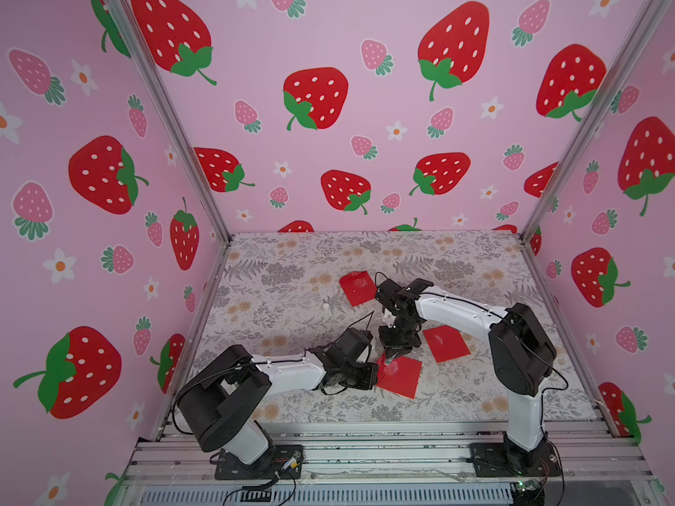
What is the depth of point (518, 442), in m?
0.640
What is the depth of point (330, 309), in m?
1.030
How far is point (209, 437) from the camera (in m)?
0.428
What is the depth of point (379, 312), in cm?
102.8
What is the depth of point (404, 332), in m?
0.767
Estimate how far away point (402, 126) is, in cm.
94.8
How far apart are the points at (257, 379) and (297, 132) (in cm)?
75.8
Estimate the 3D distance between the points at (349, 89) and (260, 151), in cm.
33.9
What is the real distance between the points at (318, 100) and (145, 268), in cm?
63.5
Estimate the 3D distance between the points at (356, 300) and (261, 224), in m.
0.499
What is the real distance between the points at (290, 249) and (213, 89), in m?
0.554
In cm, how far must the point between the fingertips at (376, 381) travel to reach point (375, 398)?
4.3
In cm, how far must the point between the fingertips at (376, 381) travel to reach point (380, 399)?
4.6
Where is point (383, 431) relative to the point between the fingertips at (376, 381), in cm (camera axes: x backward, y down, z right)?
5.0, 11.2, 1.4
